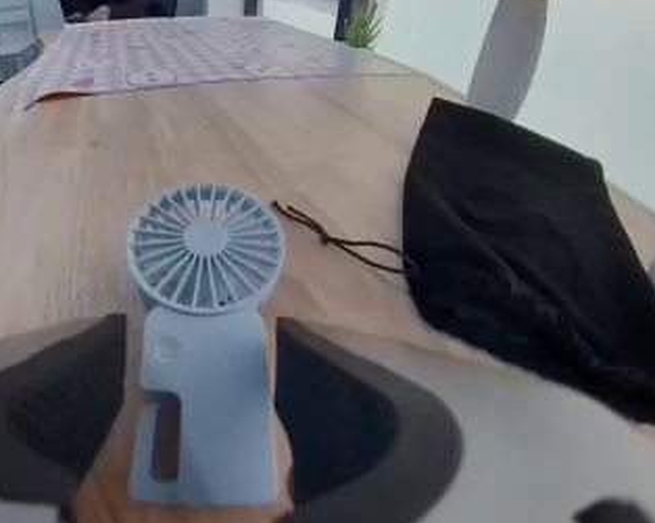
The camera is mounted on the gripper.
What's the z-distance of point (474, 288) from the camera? 191 millimeters
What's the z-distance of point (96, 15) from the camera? 807 millimeters
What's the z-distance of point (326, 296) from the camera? 184 millimeters
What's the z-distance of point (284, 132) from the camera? 306 millimeters
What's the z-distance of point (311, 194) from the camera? 243 millimeters
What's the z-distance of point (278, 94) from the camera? 379 millimeters
